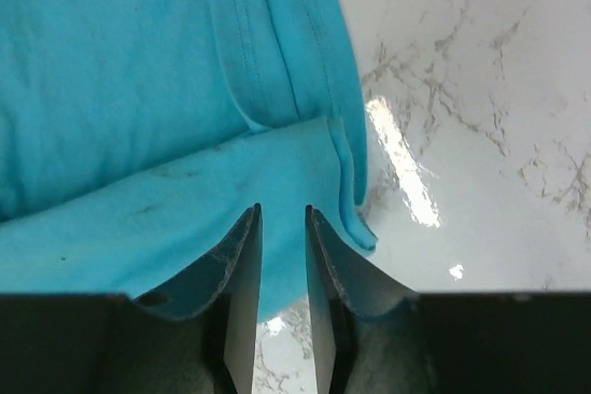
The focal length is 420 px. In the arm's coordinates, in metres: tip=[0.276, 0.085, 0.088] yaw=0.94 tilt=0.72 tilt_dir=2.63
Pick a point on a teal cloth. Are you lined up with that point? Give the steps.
Teal cloth: at (152, 82)
Where the gripper would land if lowered vertically: (295, 185)
Error right in the picture ≈ -0.077 m
Error up in the picture ≈ 0.051 m
Picture right, in the arm's axes = (cos(yaw), sin(yaw)) = (cos(0.94), sin(0.94)) = (0.590, 0.808)
Picture up, in the arm's axes = (-sin(yaw), cos(yaw)) = (-0.808, 0.590)
Move = error right × picture right + error up × picture up = -0.077 × (0.590, 0.808) + 0.051 × (-0.808, 0.590) = (-0.087, -0.032) m
Goal = tip + move = (0.276, 0.085) + (-0.087, -0.032) = (0.189, 0.053) m
Distance to move = √((-0.087)² + (-0.032)²) = 0.093 m
Lined up (within 0.02 m)? 0.093 ≥ 0.02, so no
